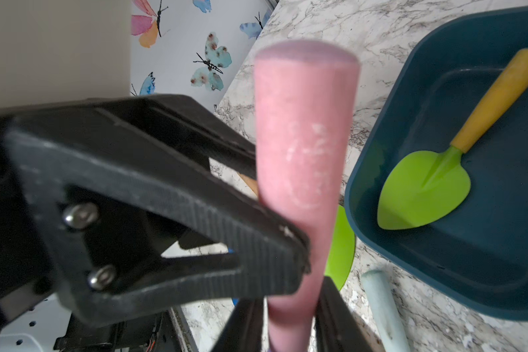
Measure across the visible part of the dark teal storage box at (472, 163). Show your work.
Real span ≈ 24.9 cm
Opposite edges: (472, 15), (472, 308)
Span in pixels = 308 - 15 = 293 px
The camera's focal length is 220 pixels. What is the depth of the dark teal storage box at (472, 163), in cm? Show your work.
Depth = focal length * real span / span in pixels = 220 * 24.9 / 293 = 18.7 cm
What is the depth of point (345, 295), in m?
0.258
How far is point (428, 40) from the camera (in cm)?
24.5
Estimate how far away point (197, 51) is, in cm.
61.0
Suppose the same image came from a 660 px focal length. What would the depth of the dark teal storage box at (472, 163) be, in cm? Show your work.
Depth = focal length * real span / span in pixels = 660 * 24.9 / 293 = 56.1 cm
